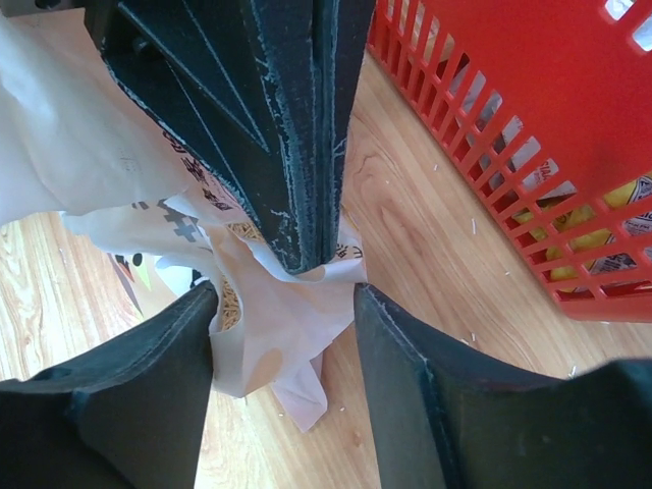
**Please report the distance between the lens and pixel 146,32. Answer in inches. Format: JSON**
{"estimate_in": 3.7}

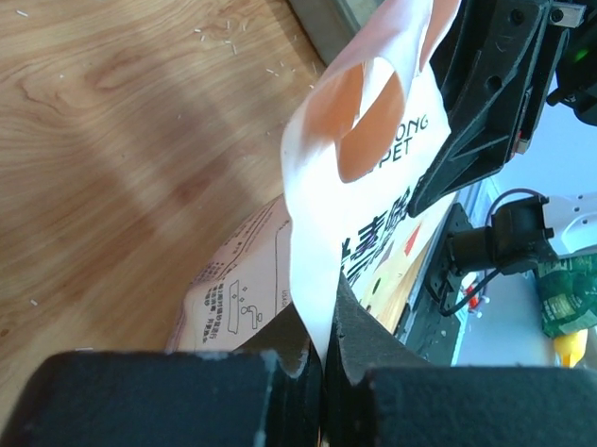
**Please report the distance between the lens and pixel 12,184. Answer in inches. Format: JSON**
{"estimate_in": 9.4}

